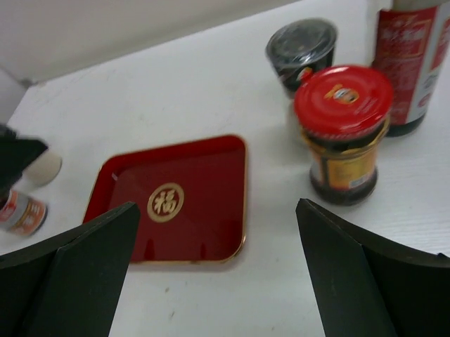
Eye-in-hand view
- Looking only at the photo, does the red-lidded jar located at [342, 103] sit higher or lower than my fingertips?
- higher
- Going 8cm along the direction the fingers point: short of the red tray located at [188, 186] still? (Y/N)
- Y
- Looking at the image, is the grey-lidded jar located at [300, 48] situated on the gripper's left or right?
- right
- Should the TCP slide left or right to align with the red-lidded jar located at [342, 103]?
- right
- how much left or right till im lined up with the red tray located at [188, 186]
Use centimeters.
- 4.5cm left
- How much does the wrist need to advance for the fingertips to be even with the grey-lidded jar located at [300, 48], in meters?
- 0.153m
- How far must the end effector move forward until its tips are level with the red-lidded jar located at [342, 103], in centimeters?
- 7.6cm
